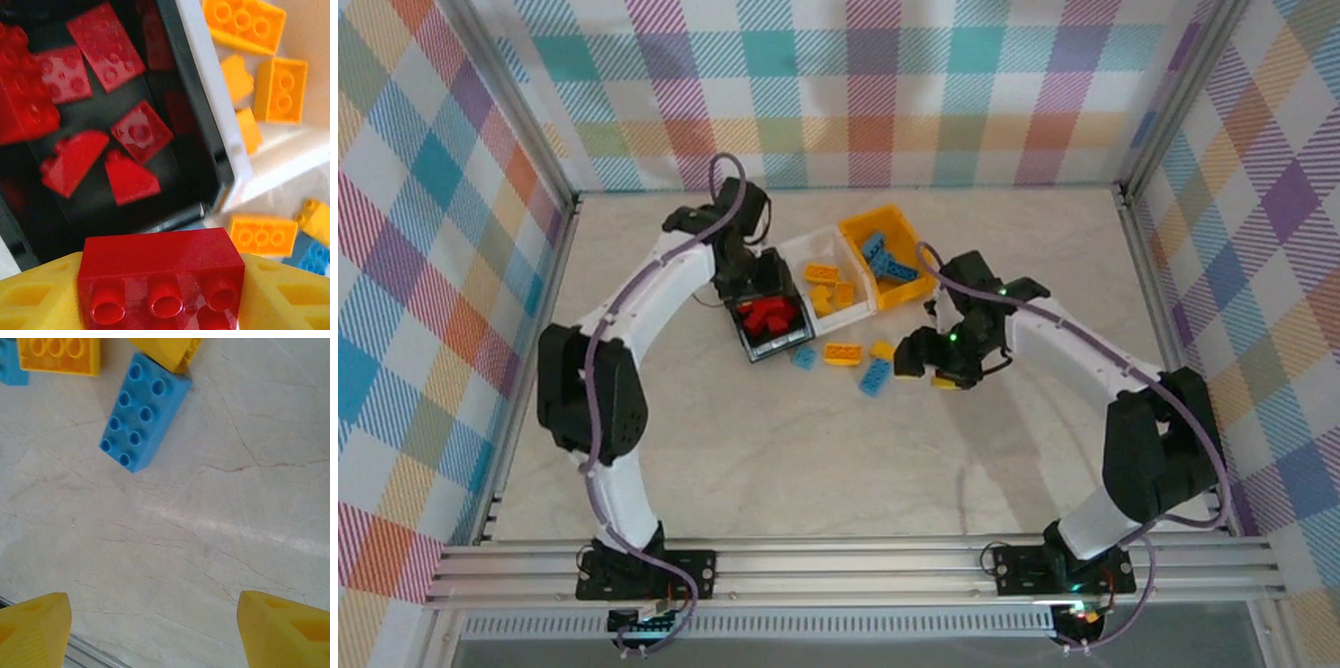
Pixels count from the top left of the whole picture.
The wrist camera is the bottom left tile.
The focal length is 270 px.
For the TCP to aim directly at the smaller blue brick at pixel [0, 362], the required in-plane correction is 11.1 centimeters to the left and 7.9 centimeters up.
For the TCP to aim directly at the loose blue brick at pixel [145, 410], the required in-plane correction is 0.4 centimeters to the left and 5.2 centimeters up.
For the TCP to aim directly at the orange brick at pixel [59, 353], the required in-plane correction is 5.8 centimeters to the left and 8.3 centimeters up.
